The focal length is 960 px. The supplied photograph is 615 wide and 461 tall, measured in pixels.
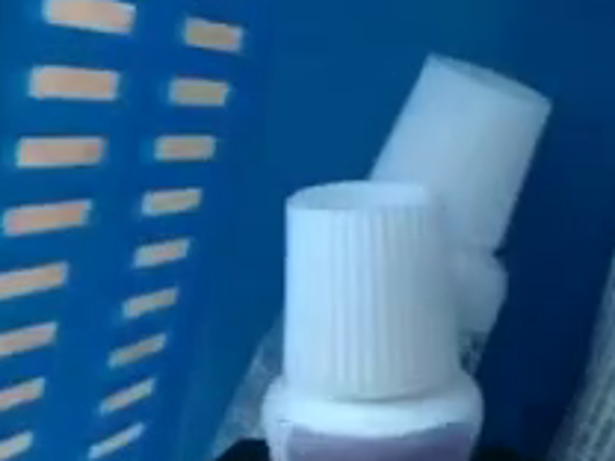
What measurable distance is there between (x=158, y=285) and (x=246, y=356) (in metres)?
0.018

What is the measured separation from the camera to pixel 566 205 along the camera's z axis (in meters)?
0.122

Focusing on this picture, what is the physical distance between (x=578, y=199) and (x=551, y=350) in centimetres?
2.0

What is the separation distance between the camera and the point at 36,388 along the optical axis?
0.109 m

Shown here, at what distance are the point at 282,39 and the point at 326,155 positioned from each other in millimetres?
16

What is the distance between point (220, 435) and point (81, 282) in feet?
0.114

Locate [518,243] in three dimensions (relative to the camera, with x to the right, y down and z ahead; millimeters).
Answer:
(27, 2, 124)

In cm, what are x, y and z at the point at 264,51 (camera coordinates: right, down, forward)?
(-0.6, -2.3, 12.5)

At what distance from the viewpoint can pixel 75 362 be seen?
0.114m

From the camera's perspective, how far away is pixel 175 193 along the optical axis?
0.402 ft

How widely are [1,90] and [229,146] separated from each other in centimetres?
4.2

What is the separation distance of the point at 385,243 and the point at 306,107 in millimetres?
39

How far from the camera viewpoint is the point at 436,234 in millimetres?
96

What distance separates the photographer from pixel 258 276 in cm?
13.3

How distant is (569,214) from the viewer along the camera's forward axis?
12.2 cm

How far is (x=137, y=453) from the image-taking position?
13.3 cm

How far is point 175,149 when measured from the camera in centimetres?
11.8

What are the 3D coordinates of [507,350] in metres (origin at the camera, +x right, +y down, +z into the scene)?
(0.026, 0.016, 0.126)
